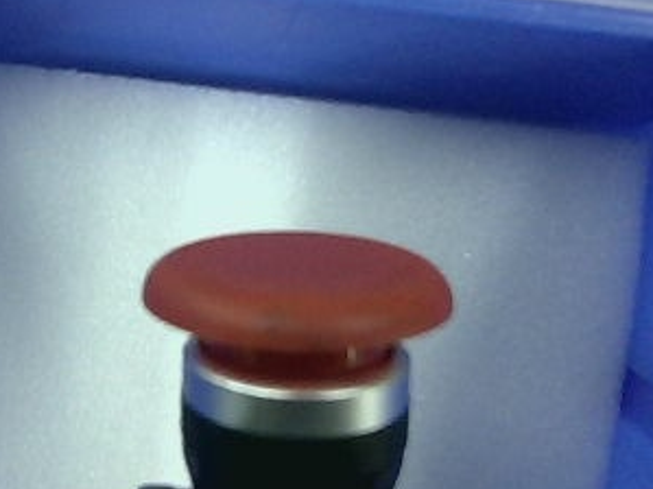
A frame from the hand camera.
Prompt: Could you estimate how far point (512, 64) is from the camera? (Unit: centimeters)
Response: 20.2 centimeters

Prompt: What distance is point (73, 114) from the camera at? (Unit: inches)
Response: 8.4 inches

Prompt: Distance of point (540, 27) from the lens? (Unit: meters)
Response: 0.188 meters

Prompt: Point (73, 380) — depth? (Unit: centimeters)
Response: 22.4 centimeters

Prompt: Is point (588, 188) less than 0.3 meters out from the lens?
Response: yes

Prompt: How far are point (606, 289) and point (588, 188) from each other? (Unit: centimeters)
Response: 2.3 centimeters

